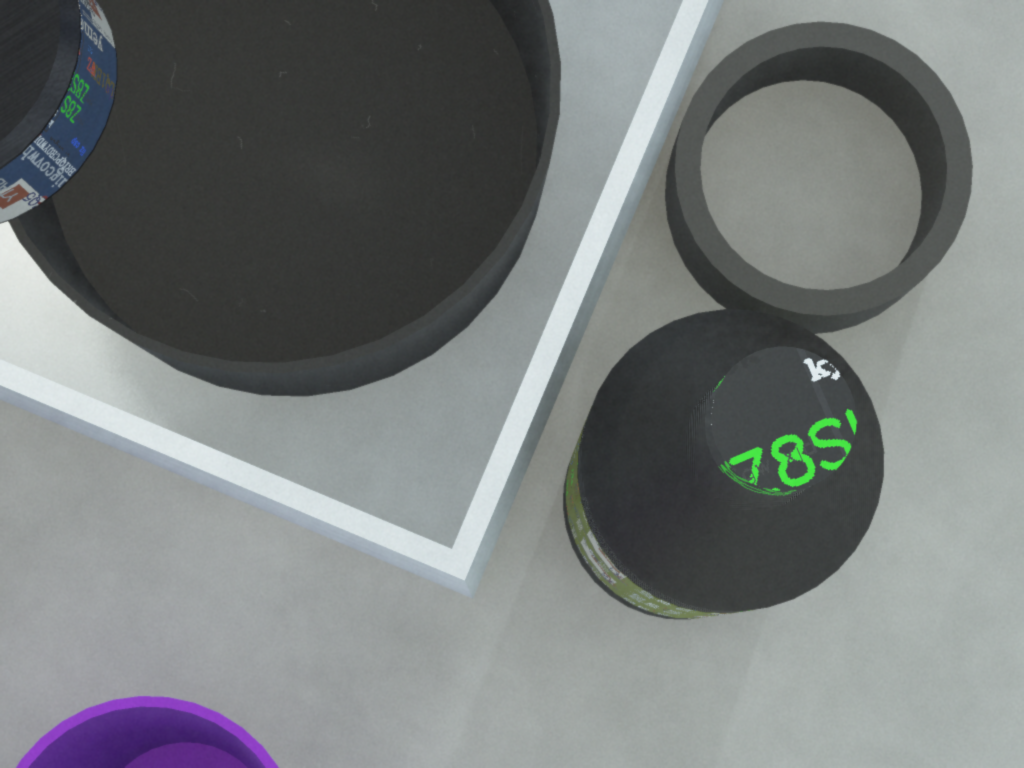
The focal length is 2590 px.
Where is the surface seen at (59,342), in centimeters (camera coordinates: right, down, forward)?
(-14.6, -1.3, 83.4)

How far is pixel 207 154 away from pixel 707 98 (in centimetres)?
16.4

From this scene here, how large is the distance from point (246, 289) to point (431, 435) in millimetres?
76

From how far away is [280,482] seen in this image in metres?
0.613

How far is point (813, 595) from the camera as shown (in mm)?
831

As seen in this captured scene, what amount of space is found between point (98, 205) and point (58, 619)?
13.4 cm

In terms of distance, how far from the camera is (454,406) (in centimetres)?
83.3

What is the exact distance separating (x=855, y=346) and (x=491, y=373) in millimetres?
118

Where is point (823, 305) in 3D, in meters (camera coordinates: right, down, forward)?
(0.095, -0.024, 0.792)

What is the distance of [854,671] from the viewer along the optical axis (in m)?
0.828

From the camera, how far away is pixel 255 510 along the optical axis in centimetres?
83.2

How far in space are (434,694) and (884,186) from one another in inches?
8.67

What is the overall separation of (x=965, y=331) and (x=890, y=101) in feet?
0.258

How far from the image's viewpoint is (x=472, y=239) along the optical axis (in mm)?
835

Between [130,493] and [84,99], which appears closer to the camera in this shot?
[84,99]

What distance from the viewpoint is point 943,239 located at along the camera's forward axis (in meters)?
0.794

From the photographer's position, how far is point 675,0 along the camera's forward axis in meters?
0.847

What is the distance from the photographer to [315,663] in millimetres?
827

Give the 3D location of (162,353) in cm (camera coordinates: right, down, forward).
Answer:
(-10.0, -0.9, 73.9)

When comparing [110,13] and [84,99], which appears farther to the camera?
[110,13]
